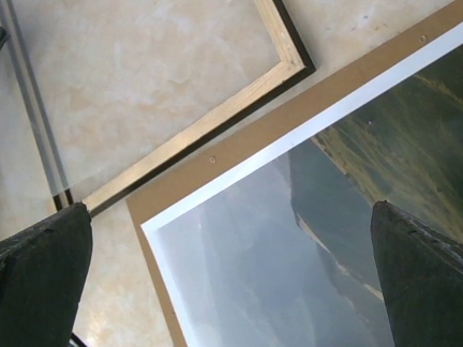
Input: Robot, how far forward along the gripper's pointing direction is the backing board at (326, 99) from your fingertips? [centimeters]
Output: Roughly 17.2 cm ahead of the tips.
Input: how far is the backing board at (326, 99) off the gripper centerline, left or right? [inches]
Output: Probably 2.6 in right.
